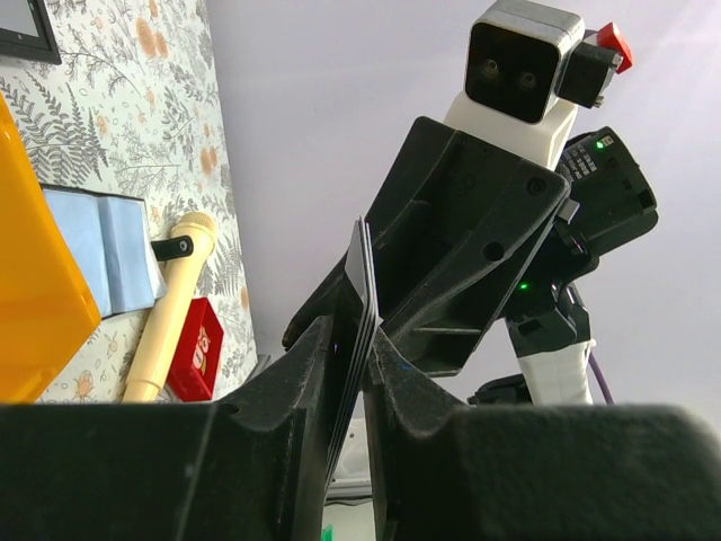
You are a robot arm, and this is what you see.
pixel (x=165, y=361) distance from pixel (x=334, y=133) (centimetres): 52
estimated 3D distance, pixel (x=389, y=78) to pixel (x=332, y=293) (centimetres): 69
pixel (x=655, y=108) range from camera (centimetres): 72
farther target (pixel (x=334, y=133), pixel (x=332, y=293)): pixel (x=334, y=133)
